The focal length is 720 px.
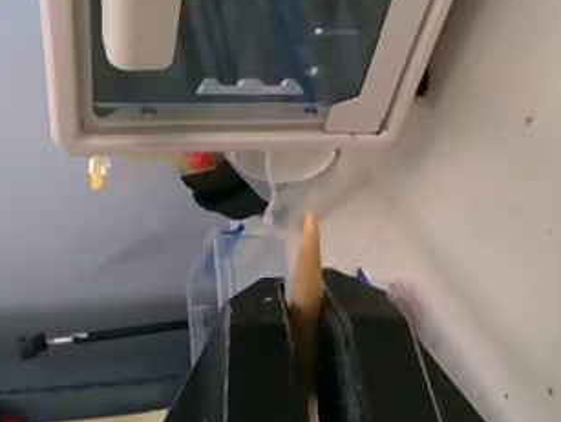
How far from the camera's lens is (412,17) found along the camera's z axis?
12.93 inches

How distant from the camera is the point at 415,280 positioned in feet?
1.425

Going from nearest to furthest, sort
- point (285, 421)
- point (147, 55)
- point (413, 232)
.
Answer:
point (285, 421) → point (147, 55) → point (413, 232)

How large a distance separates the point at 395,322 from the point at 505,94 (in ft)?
0.920

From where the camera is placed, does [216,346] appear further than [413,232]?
No

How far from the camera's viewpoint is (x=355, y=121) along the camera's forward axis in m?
0.376

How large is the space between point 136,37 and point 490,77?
6.74 inches

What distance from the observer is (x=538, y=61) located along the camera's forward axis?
309 millimetres

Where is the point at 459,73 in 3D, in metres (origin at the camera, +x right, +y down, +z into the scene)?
(0.091, -0.070, 0.376)

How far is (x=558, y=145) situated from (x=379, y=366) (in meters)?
0.248

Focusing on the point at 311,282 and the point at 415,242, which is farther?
the point at 415,242

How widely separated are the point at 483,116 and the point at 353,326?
29.7 cm

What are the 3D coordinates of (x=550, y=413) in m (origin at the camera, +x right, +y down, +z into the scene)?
(0.110, 0.083, 0.296)

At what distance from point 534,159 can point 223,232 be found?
1.274ft

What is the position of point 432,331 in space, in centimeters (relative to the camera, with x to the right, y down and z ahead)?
(8.5, 6.8, 41.0)

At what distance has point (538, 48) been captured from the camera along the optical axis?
30.9 centimetres

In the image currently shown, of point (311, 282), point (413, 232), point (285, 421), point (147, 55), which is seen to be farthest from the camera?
point (413, 232)

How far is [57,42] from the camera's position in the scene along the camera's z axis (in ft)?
1.010

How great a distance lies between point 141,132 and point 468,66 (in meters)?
0.166

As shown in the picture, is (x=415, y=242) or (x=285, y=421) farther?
(x=415, y=242)

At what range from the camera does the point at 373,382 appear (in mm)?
69

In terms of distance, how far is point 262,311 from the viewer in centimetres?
8.1

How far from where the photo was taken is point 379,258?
0.490m
